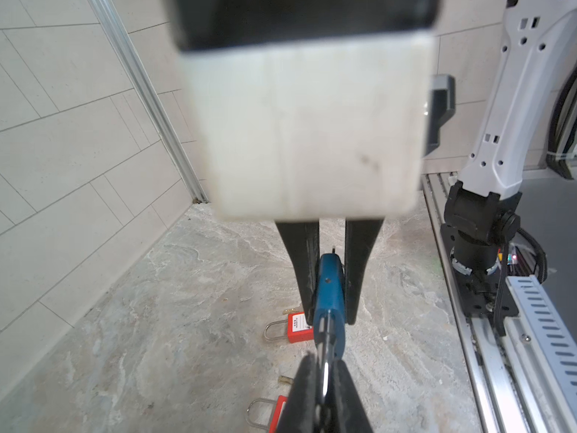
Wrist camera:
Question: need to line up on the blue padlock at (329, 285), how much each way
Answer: right: 0.006 m / up: 0.013 m

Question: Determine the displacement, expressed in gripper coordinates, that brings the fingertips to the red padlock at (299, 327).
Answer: left: 0.025 m / down: 0.223 m / forward: 0.220 m

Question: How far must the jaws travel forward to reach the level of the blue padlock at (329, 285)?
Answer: 0.029 m

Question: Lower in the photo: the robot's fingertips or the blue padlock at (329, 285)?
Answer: the robot's fingertips

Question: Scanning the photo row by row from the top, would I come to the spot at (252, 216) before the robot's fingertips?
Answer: yes

